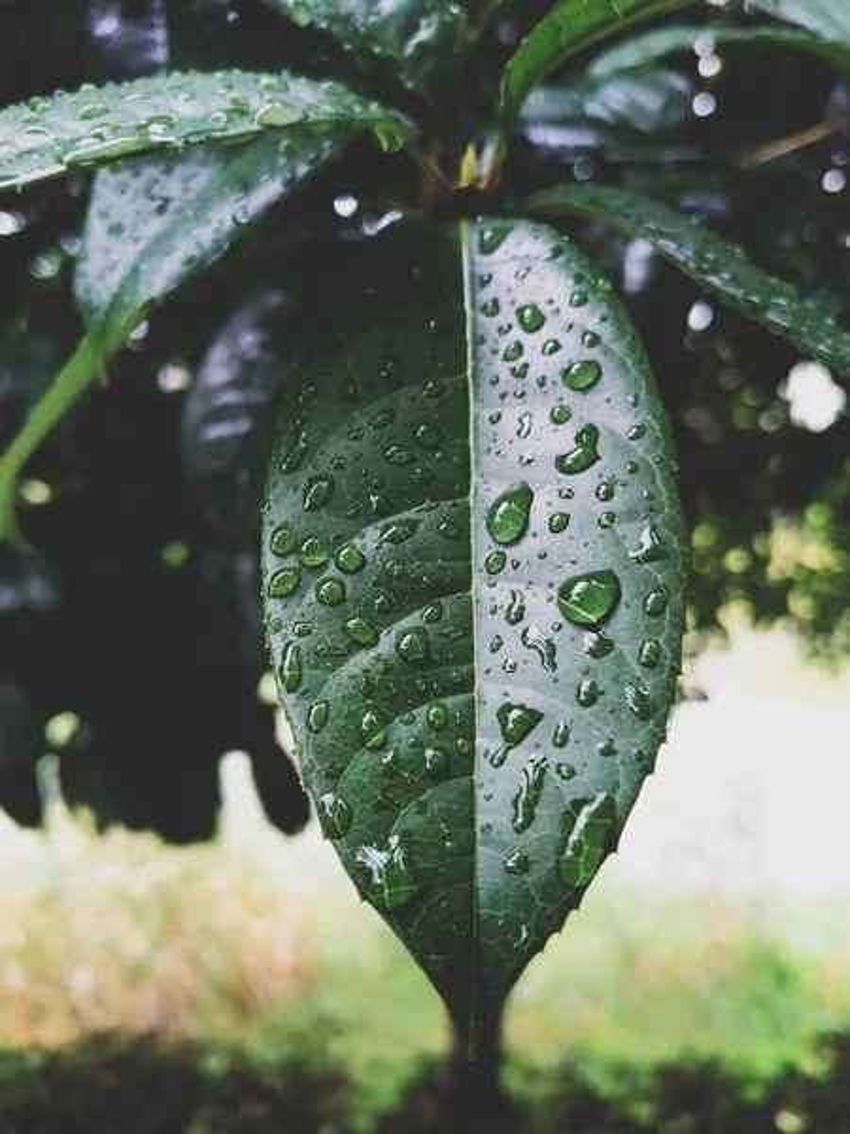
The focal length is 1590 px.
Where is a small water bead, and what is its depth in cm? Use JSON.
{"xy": [586, 840], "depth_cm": 16.7}
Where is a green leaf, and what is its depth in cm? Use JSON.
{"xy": [473, 584], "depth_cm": 18.6}
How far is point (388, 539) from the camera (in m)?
0.19
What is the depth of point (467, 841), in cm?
16.9
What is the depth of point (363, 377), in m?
0.21
